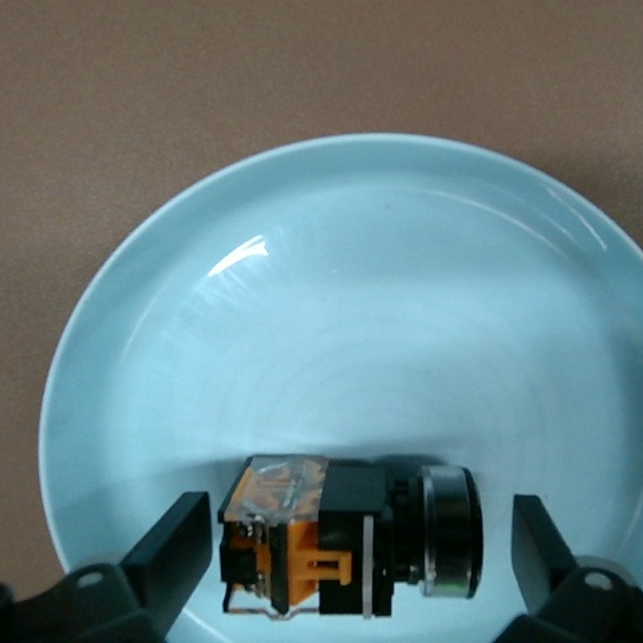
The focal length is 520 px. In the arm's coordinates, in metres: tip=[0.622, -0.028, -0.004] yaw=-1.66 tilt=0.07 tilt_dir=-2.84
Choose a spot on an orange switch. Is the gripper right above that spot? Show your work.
Orange switch: at (350, 539)
Where the gripper would land: (361, 523)
Gap right in the picture ≈ 0.000 m
Gap up in the picture ≈ 0.015 m (measured parallel to the ground, though from here the point appears below the landing spot)
Picture right, in the arm's axes = (cos(yaw), sin(yaw)) = (cos(-1.66), sin(-1.66)) = (-0.089, -0.996)
Picture up, in the arm's axes = (-sin(yaw), cos(yaw)) = (0.996, -0.089)
Move = gap right * picture right + gap up * picture up = 0.000 * (-0.089, -0.996) + 0.015 * (0.996, -0.089) = (0.015, -0.001) m
New position = tip + move = (0.622, -0.028) + (0.015, -0.001) = (0.637, -0.029) m
Length of the move = sqrt(0.015^2 + (-0.001)^2) = 0.015 m
Lined up (within 0.02 m)? 0.015 < 0.02, so yes
